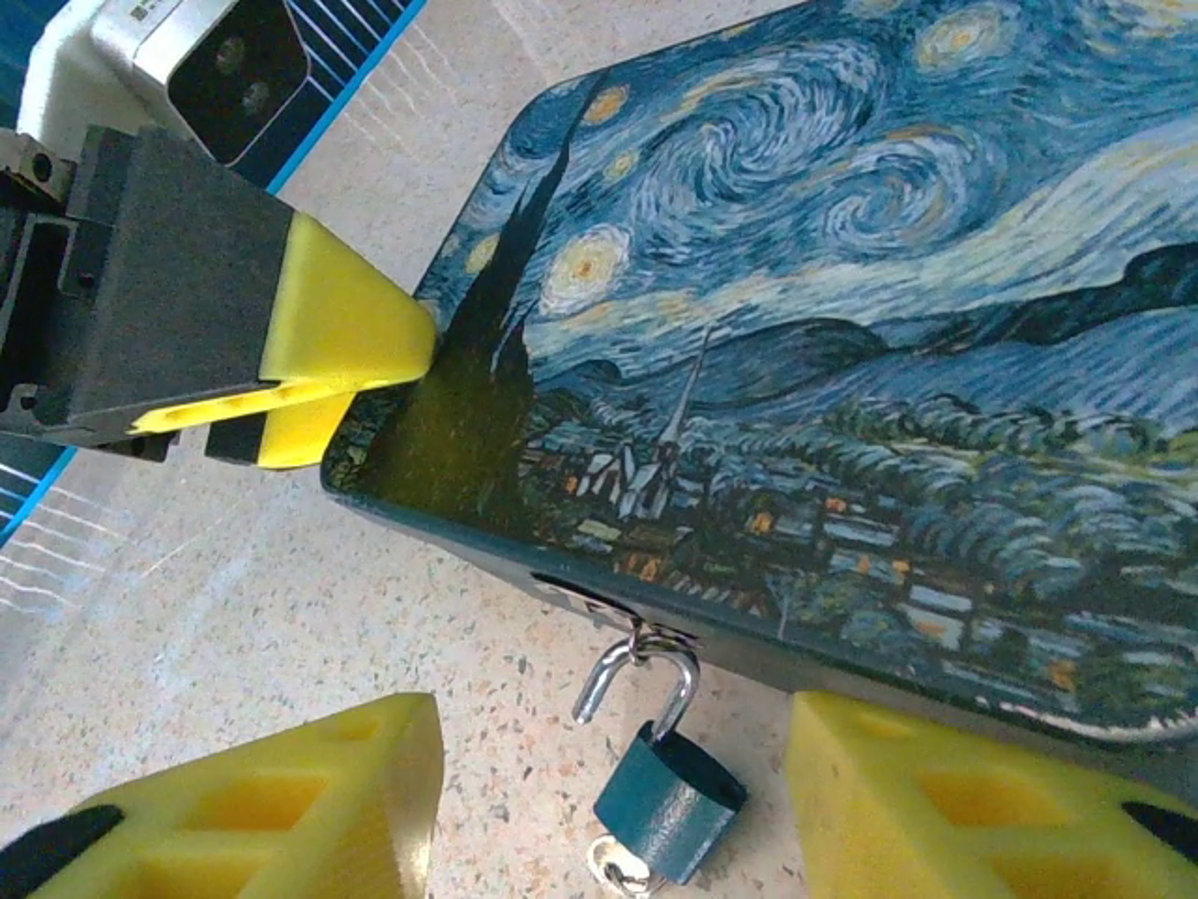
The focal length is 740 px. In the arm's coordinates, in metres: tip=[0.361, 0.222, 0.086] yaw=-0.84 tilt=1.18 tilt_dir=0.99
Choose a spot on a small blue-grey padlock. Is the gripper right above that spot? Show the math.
Small blue-grey padlock: pixel (674, 796)
Spot straight below the gripper: (617, 731)
Error right in the picture ≈ -0.021 m (as if seen from straight overhead; perspective puts the point's pixel right of the landing spot)
Error up in the picture ≈ 0.004 m
Picture right, in the arm's axes = (cos(yaw), sin(yaw)) = (cos(-0.84), sin(-0.84)) = (0.667, -0.745)
Picture up, in the arm's axes = (-sin(yaw), cos(yaw)) = (0.745, 0.667)
Move = error right × picture right + error up × picture up = -0.021 × (0.667, -0.745) + 0.004 × (0.745, 0.667) = (-0.011, 0.018) m
Target = tip + move = (0.361, 0.222) + (-0.011, 0.018) = (0.350, 0.240) m
Distance to move = √((-0.011)² + 0.018²) = 0.021 m
Lined up (within 0.02 m)? 0.021 ≥ 0.02, so no
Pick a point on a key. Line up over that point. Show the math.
Key: pixel (618, 868)
Spot straight below the gripper: (617, 731)
Error right in the picture ≈ -0.049 m
Error up in the picture ≈ -0.003 m
Picture right, in the arm's axes = (cos(yaw), sin(yaw)) = (cos(-0.84), sin(-0.84)) = (0.667, -0.745)
Picture up, in the arm's axes = (-sin(yaw), cos(yaw)) = (0.745, 0.667)
Move = error right × picture right + error up × picture up = -0.049 × (0.667, -0.745) + (-0.003) × (0.745, 0.667) = (-0.035, 0.035) m
Target = tip + move = (0.361, 0.222) + (-0.035, 0.035) = (0.326, 0.257) m
Distance to move = √((-0.035)² + 0.035²) = 0.049 m
Already lined up (within 0.02 m)? 0.049 ≥ 0.02, so no
